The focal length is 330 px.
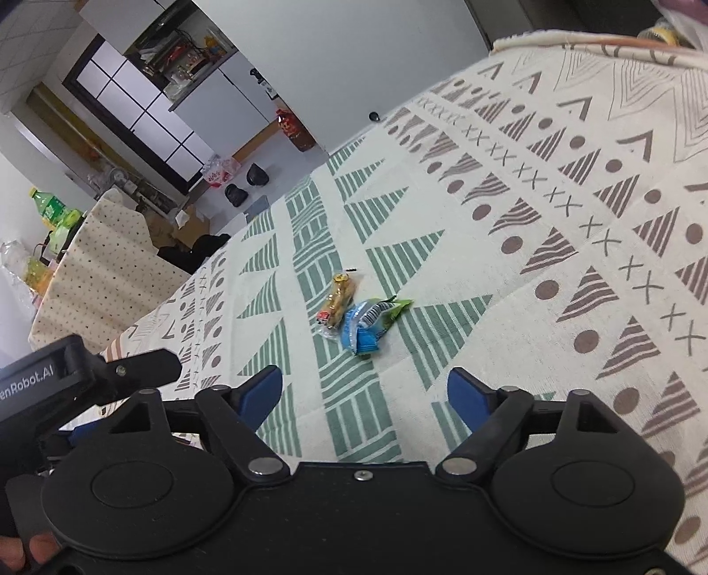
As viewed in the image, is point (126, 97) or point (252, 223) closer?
point (252, 223)

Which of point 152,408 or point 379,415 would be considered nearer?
point 152,408

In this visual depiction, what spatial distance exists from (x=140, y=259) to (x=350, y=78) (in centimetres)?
109.7

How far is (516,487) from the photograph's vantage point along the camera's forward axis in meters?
0.047

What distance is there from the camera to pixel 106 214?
72.2cm

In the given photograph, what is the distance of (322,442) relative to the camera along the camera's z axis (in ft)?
0.767

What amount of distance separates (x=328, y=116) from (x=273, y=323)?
1.286 m

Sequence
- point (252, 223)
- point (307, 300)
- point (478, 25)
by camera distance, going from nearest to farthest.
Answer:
point (307, 300) → point (252, 223) → point (478, 25)

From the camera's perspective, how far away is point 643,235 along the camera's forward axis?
169mm

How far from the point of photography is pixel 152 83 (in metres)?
2.071

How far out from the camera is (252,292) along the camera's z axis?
0.406 meters

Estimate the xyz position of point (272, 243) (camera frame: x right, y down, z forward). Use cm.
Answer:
(-12.6, -6.6, 44.6)

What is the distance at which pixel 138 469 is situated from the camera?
1.81 inches

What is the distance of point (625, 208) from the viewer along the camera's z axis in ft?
0.609

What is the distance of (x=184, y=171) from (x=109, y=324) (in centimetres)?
269.5

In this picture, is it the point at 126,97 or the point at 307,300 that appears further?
the point at 126,97

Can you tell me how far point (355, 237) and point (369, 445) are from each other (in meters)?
0.210

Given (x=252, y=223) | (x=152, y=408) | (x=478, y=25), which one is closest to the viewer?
(x=152, y=408)

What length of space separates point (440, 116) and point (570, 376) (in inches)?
13.49

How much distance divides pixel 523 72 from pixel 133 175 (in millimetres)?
3354

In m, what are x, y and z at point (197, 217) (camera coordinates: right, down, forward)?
(-1.044, -0.462, 1.863)

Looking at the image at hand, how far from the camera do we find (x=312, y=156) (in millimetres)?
1666

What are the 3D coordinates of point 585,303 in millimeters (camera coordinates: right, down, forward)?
(144, 8, 179)
